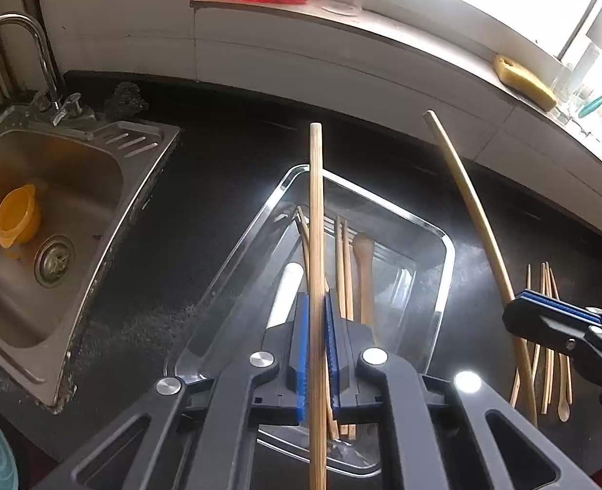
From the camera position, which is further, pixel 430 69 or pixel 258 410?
pixel 430 69

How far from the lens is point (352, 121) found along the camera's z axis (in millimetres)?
388

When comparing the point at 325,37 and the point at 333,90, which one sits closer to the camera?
the point at 325,37

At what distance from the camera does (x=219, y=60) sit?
0.346m

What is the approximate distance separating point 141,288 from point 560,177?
0.638 metres

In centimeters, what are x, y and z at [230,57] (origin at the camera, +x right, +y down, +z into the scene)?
(-10.0, -25.4, 34.0)

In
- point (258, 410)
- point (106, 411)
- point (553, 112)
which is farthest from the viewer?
point (553, 112)

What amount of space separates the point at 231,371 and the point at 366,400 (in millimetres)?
37

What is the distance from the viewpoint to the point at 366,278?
316mm

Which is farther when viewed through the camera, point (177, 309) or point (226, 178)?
point (226, 178)

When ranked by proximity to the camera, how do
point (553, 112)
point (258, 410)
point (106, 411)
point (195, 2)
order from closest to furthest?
point (258, 410)
point (106, 411)
point (195, 2)
point (553, 112)

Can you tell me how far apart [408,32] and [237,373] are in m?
0.411

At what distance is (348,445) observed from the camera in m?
0.235

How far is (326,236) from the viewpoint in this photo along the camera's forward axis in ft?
1.110

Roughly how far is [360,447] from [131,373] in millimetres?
231

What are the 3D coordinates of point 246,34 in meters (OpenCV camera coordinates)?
(-0.072, -0.266, 0.305)

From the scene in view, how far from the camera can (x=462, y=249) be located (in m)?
0.368

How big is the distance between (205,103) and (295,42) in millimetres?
170

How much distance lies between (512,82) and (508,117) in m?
0.053

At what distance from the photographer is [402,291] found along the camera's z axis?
32.4 cm

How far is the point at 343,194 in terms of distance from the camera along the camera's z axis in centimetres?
33.2

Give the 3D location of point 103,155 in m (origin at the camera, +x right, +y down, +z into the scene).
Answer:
(-0.290, -0.124, 0.348)

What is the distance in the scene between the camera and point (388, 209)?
0.322m
